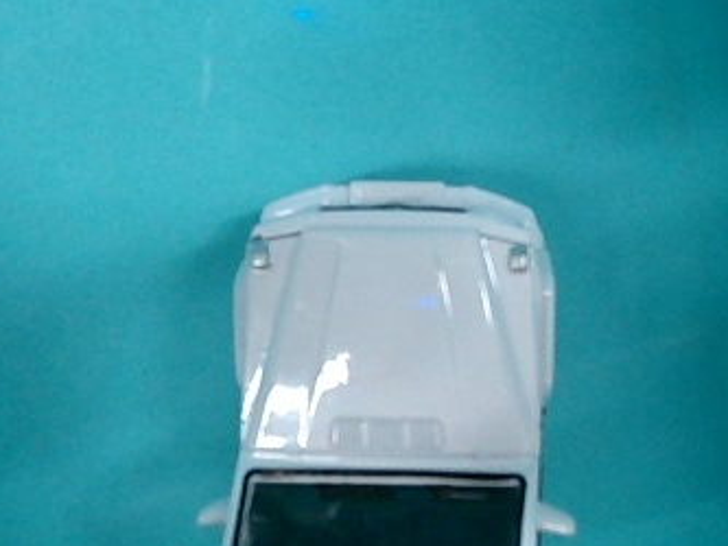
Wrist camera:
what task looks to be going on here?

Unclear, maybe lining up over a toy car

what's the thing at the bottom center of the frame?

It's a white toy car, seen from above with its front end pointing up the image.

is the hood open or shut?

The hood is shut.

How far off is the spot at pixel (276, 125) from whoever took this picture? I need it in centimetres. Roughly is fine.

16

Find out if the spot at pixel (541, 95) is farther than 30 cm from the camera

Nope.

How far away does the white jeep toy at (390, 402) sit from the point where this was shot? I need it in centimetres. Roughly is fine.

13

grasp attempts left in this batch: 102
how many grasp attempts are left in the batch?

There are 102 grasp attempts left.

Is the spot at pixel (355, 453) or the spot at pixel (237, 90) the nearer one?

spot at pixel (355, 453)

